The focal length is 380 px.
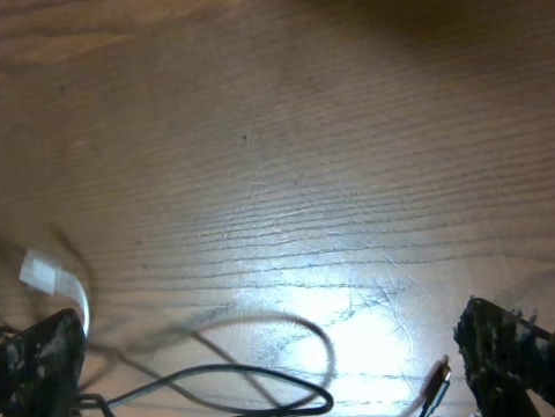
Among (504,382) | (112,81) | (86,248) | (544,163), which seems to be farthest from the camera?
(86,248)

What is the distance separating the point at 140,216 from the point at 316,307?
0.130 meters

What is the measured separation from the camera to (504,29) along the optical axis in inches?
7.48

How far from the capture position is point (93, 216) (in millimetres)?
253

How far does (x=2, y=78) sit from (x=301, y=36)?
20.0 centimetres

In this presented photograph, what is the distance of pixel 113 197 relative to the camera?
0.247 m

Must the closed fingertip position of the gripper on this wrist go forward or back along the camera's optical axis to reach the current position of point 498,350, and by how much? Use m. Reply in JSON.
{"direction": "back", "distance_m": 0.017}

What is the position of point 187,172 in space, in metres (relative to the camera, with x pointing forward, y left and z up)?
(0.234, 0.057, 0.023)

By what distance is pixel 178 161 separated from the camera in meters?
0.233

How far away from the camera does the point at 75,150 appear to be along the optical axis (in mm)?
243

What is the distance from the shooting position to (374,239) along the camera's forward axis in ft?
0.738

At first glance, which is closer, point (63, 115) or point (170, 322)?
point (63, 115)

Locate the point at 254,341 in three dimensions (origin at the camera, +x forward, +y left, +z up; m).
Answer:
(0.254, 0.016, -0.090)

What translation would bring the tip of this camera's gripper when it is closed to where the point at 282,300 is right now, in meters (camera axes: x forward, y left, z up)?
(0.149, -0.007, -0.025)

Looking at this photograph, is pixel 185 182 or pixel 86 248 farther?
pixel 86 248

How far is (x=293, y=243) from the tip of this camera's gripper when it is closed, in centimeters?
14.0

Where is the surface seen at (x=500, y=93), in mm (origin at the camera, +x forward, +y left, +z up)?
(197, -115, 59)

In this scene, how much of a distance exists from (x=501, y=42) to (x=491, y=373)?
0.574 feet

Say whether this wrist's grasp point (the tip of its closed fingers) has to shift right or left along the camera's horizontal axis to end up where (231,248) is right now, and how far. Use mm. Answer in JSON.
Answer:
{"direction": "left", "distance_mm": 25}

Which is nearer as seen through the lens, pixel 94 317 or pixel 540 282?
pixel 540 282

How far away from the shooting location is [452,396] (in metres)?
0.239

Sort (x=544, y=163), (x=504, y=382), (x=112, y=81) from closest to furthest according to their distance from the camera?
(x=504, y=382) < (x=544, y=163) < (x=112, y=81)

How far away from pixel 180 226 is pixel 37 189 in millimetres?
109

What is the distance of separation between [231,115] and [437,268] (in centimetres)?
15.0

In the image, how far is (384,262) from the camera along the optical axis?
0.227 meters

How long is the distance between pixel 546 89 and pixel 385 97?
0.078 metres

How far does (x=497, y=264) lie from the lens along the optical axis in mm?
217
